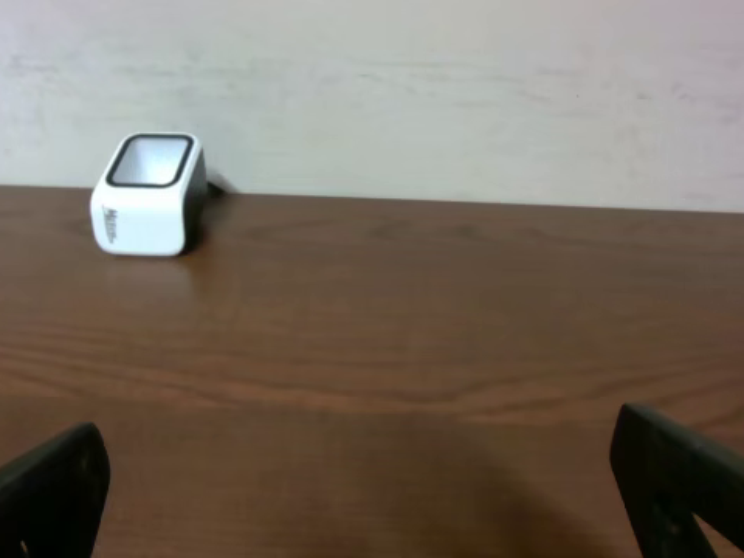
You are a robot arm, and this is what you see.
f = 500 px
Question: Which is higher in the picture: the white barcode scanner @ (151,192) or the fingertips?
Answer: The white barcode scanner @ (151,192)

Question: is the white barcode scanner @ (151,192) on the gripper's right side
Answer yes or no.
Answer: No

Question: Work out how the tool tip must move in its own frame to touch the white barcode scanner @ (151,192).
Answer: 0.183 meters to the left, 0.050 meters down and 0.377 meters forward

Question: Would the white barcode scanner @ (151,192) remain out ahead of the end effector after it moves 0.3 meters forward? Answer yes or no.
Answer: Yes

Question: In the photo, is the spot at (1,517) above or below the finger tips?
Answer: Below

